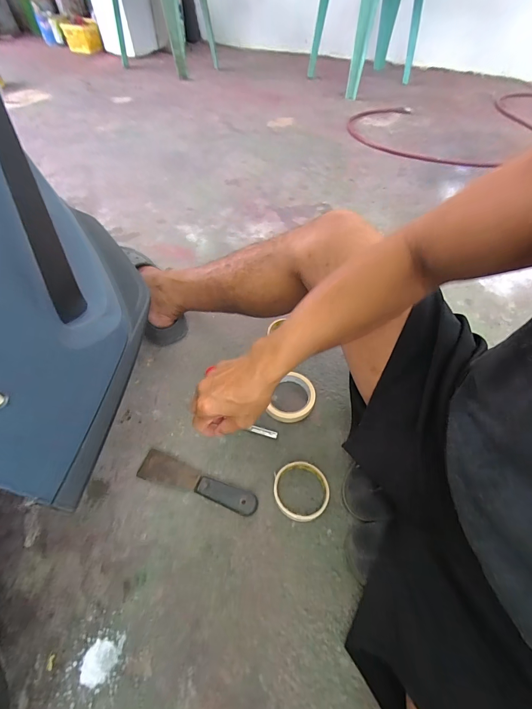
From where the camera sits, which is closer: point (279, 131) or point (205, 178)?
point (205, 178)

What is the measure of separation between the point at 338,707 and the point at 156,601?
0.818ft

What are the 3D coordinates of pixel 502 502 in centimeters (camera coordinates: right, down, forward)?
(18.8, 11.7, 26.3)

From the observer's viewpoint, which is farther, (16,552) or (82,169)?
(82,169)

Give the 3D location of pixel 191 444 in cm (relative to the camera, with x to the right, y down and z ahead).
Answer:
(-12.6, 15.3, 56.2)

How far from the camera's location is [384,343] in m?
0.452

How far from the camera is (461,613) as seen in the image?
30.7 centimetres

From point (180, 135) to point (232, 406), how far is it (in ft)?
4.280

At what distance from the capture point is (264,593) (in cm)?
44.5

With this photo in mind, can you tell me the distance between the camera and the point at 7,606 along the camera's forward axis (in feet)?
1.439

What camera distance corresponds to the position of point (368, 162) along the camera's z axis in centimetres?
117.5

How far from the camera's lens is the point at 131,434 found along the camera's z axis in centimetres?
57.6

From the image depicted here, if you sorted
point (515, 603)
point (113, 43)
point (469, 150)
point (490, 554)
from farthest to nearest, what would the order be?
point (113, 43) > point (469, 150) > point (490, 554) > point (515, 603)

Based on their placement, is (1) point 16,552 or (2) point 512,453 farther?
(1) point 16,552

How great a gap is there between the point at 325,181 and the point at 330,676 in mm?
1194

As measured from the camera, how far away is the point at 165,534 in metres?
0.486

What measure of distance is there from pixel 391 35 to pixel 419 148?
1.096 m

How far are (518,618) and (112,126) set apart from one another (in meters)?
1.803

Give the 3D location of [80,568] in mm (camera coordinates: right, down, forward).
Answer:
(-259, 299, 463)

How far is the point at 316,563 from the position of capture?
0.465 meters

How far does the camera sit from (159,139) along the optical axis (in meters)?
1.269

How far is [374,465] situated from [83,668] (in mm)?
439

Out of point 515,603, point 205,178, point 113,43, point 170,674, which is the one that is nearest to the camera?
point 515,603
